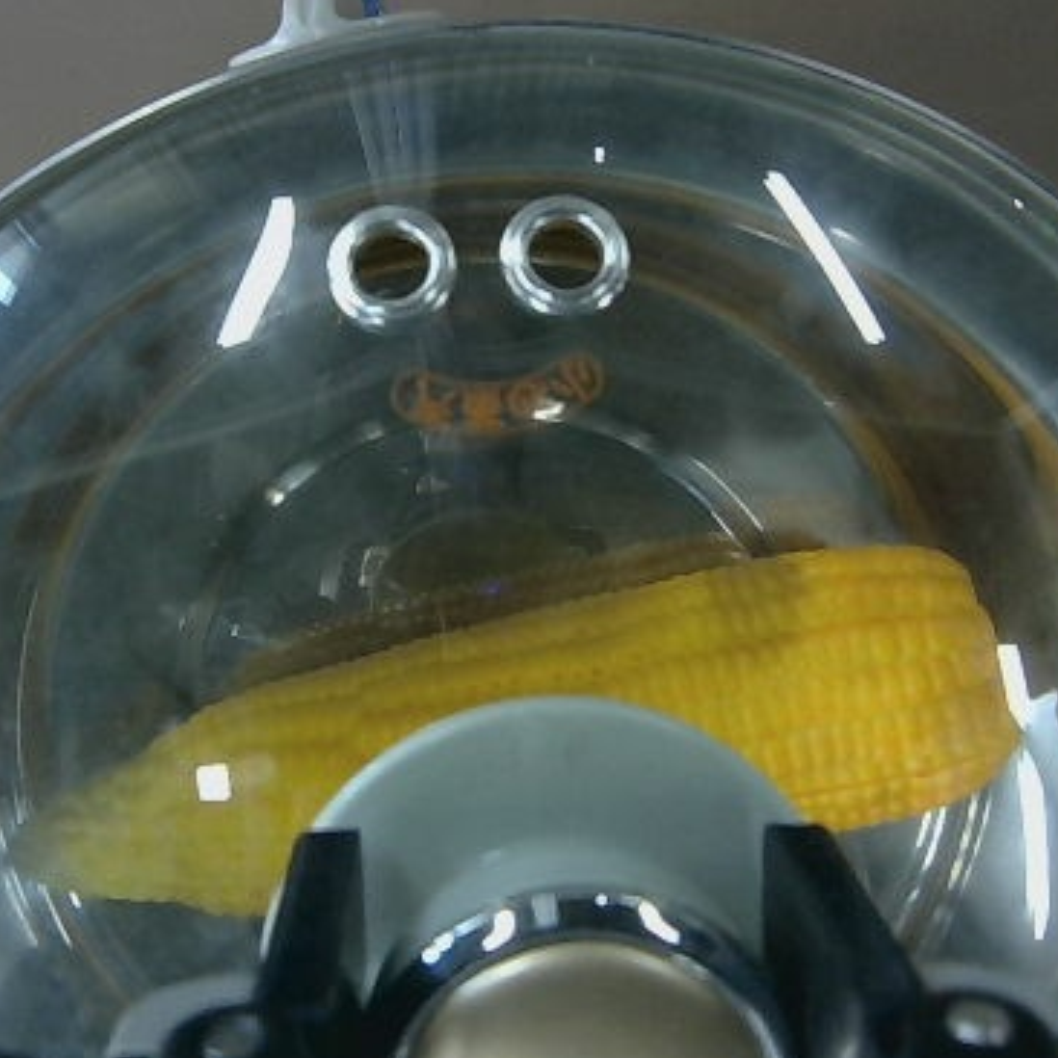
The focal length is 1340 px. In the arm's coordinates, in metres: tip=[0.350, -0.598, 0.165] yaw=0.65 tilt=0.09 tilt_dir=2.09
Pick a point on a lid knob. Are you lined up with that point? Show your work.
Lid knob: at (553, 1039)
Going straight down, the gripper lands at: (561, 900)
Offset right in the picture ≈ -0.003 m
Offset up in the picture ≈ -0.001 m
Picture right, in the arm's axes = (cos(yaw), sin(yaw)) = (cos(0.65), sin(0.65)) = (0.796, 0.605)
Picture up, in the arm's axes = (-sin(yaw), cos(yaw)) = (-0.605, 0.796)
Move = offset right × picture right + offset up × picture up = -0.003 × (0.796, 0.605) + (-0.001) × (-0.605, 0.796) = (-0.002, -0.003) m
Target = tip + move = (0.350, -0.598) + (-0.002, -0.003) = (0.348, -0.601) m
Distance to move = √((-0.002)² + (-0.003)²) = 0.004 m
Lined up (within 0.02 m)? 0.004 < 0.02, so yes
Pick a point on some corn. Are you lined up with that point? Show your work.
Corn: at (683, 666)
Going straight down, the gripper lands at: (561, 900)
Offset right in the picture ≈ 0.027 m
Offset up in the picture ≈ 0.013 m
Picture right, in the arm's axes = (cos(yaw), sin(yaw)) = (cos(0.65), sin(0.65)) = (0.796, 0.605)
Picture up, in the arm's axes = (-sin(yaw), cos(yaw)) = (-0.605, 0.796)
Move = offset right × picture right + offset up × picture up = 0.027 × (0.796, 0.605) + 0.013 × (-0.605, 0.796) = (0.014, 0.027) m
Target = tip + move = (0.350, -0.598) + (0.014, 0.027) = (0.364, -0.571) m
Distance to move = √(0.014² + 0.027²) = 0.030 m
Lined up (within 0.02 m)? 0.030 ≥ 0.02, so no
